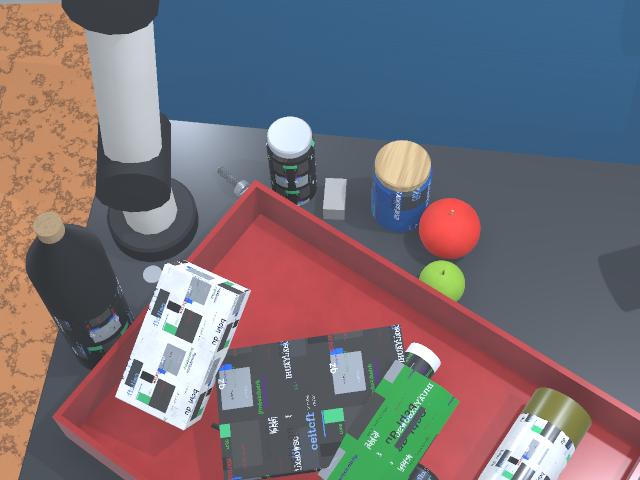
The camera depth at the block near [334, 198] is 1.48 m.
The estimated depth of the coin near [152, 274] from the camera is 1.46 m.
The camera depth at the jar near [401, 185] is 1.38 m.
Measured in 3D, the distance from the coin near [152, 274] to the block near [334, 198] is 0.27 m.
The image puts the bolt near [233, 181] at a depth of 1.51 m.
